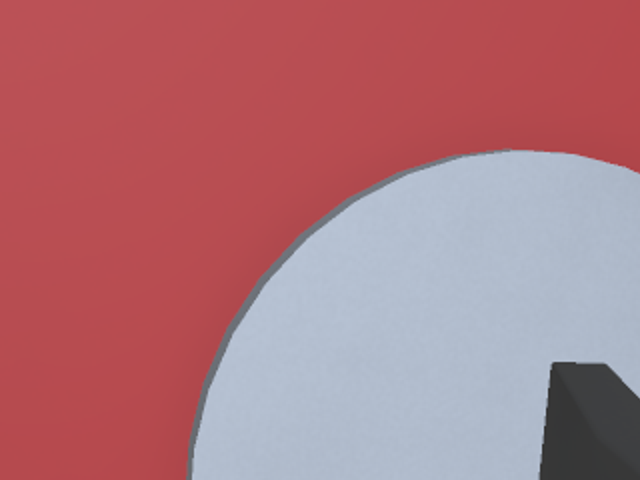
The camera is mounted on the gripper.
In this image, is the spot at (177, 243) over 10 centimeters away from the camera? Yes.
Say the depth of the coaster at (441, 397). It's about 17.3 centimeters away.
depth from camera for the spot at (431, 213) About 16.9 centimeters from the camera.
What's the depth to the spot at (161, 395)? I'd say 16.7 centimeters.
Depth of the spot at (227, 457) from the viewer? 16.6 centimeters.
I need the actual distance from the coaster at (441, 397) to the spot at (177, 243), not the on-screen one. Just about 4.0 centimeters.
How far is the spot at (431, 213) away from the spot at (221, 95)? Somewhere around 3.1 centimeters.
